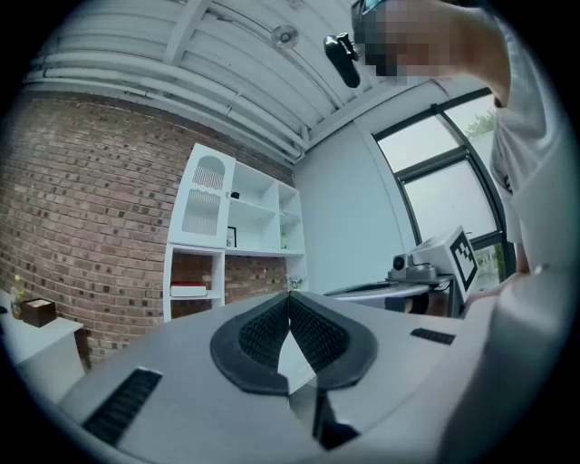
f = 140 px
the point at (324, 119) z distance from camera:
152.6cm
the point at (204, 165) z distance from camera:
72.0cm
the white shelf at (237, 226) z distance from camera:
105.4cm
